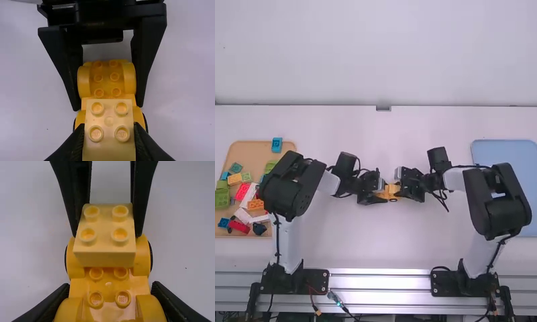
**Question:** how far away is the dark wheel at (151, 256) from the pale yellow block at (105, 258)
**Answer:** 37 millimeters

**Question:** What's the distance from my viewpoint to the dark wheel at (151, 256)?
**Answer:** 91 millimeters

**Question:** What's the range from the camera to the pale yellow block at (105, 258)?
**Answer:** 71 millimeters

**Question:** Which is the closer of the two, the surface at (105, 178) or the surface at (208, 316)?
**Answer:** the surface at (208, 316)

**Question:** From the camera's point of view, is the surface at (92, 187) or the surface at (178, 236) farther away?
**Answer:** the surface at (92, 187)

**Question:** What distance is the surface at (83, 180) from the camera at?
**Answer:** 93 millimeters

**Question:** Camera-to-surface at (36, 285) range?
**Answer:** 106 millimeters

